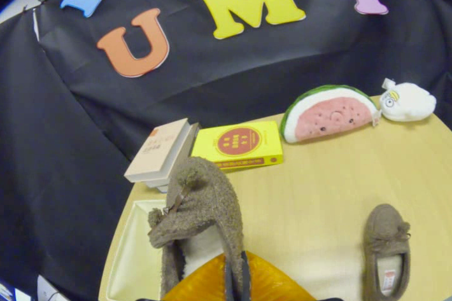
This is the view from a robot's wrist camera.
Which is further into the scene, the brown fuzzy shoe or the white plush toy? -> The white plush toy
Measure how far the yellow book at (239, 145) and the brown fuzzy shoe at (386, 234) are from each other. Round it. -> Approx. 18 inches
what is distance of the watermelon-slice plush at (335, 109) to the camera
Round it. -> Approx. 20 inches
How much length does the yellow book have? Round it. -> Approx. 11 inches
